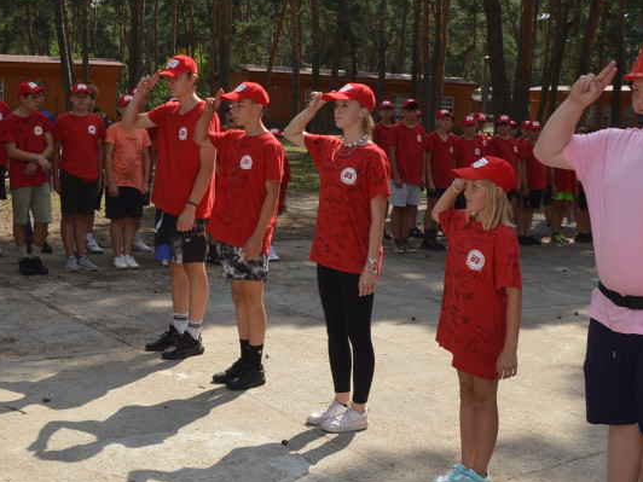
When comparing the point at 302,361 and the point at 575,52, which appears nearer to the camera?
the point at 302,361

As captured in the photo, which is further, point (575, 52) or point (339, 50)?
point (575, 52)

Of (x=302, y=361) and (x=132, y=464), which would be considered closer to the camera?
(x=132, y=464)

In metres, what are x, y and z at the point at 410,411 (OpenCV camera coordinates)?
(0.56, 1.10, 5.82)

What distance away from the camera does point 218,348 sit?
23.2 feet

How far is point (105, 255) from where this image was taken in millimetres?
11090

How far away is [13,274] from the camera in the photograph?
9.46 meters

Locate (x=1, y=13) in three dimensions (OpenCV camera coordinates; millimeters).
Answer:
(-19627, -13960, 53054)

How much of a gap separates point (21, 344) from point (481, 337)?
3922 mm

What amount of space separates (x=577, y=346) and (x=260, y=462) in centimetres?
410

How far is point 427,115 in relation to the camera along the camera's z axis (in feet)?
107

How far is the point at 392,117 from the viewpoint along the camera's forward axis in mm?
13772

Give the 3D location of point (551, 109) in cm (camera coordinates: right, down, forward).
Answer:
(965, -557, 3831)

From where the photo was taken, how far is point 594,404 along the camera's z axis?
397 cm

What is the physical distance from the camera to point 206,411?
18.2 feet

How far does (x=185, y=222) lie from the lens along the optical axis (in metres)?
6.22

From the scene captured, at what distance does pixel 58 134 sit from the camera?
33.6ft

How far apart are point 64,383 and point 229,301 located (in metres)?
3.20

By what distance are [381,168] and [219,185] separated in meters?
1.45

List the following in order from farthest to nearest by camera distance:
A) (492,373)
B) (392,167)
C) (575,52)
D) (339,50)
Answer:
(575,52) → (339,50) → (392,167) → (492,373)

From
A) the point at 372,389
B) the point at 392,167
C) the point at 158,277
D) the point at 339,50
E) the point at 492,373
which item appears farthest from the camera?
the point at 339,50

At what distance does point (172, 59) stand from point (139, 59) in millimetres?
20685

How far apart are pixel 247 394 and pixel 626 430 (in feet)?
8.87
